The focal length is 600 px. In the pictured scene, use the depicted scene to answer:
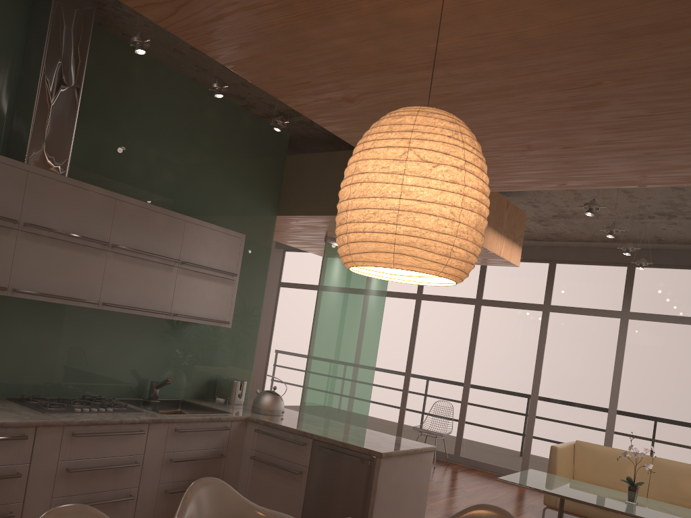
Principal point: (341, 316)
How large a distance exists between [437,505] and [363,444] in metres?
2.70

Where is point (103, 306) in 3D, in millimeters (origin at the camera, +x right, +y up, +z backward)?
(-1511, 65, -3787)

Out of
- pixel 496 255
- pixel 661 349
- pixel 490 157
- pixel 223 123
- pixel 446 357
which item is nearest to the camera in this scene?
pixel 490 157

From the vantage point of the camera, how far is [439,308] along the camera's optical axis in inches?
368

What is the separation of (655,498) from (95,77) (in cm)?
644

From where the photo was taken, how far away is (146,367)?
4.55 m

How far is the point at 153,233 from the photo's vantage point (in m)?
4.03

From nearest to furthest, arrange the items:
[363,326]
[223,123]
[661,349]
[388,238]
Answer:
[388,238] → [223,123] → [363,326] → [661,349]

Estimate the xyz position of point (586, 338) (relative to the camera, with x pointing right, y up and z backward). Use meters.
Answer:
(3.30, -0.29, -8.02)

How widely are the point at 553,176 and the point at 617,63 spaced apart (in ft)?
4.87

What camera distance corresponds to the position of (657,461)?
631cm

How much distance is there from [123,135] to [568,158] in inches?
117

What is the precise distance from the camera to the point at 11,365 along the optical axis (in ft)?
12.3

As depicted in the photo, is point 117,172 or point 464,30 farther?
point 117,172

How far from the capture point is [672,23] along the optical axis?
2017 mm

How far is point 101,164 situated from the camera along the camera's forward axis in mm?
4090

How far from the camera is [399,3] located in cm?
214

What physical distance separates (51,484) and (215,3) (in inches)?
102

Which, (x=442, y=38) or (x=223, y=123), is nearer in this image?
(x=442, y=38)

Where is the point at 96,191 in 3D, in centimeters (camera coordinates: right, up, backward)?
(-151, 77, -368)

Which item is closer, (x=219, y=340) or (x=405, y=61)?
(x=405, y=61)

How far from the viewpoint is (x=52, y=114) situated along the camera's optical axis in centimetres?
350

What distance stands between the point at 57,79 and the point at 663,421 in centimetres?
737
